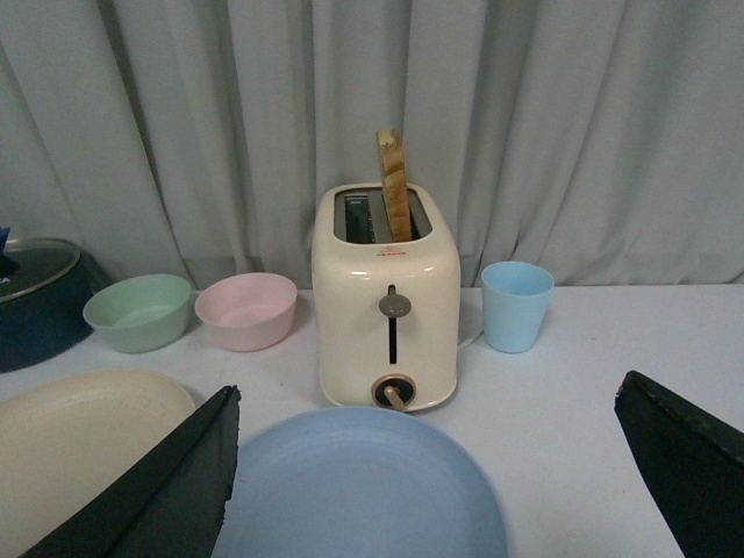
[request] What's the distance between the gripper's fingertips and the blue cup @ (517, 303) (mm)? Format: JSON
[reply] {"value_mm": 397}
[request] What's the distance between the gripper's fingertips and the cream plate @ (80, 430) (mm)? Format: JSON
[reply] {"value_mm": 439}
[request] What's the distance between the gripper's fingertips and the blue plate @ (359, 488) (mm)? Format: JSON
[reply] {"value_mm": 297}
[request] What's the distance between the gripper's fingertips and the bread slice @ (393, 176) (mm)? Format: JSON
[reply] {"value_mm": 331}
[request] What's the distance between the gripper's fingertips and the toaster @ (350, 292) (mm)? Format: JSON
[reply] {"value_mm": 267}
